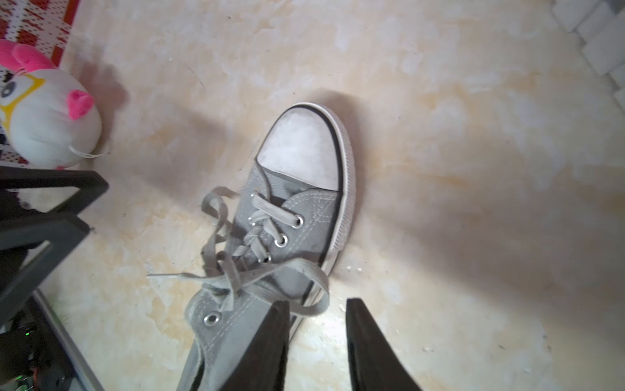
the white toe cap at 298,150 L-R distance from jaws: 1.2 centimetres to the left
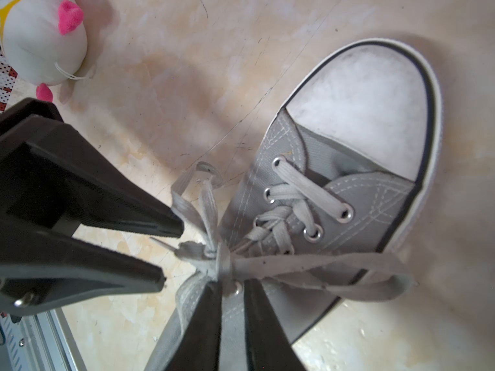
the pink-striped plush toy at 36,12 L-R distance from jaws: 22.3 centimetres to the left
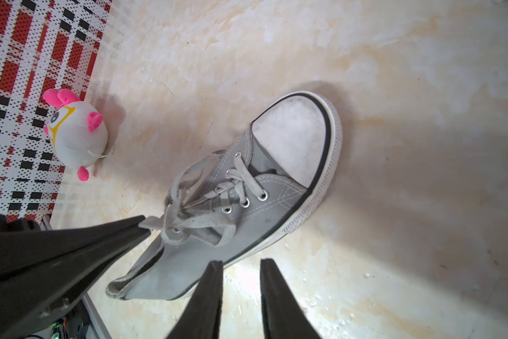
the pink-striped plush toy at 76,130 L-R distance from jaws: 30.2 centimetres to the left
